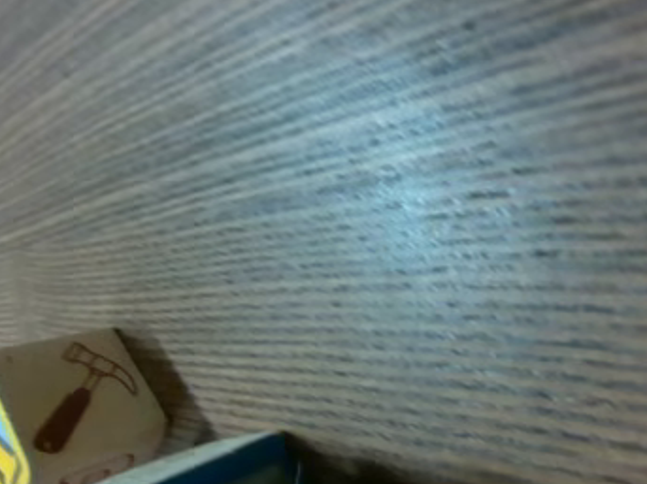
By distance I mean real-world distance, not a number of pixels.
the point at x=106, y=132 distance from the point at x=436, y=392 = 3.7 in
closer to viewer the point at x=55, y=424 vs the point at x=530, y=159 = the point at x=530, y=159
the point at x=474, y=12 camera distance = 2.9 in
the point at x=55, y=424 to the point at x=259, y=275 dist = 2.0 in
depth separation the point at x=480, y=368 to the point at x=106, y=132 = 2.2 in
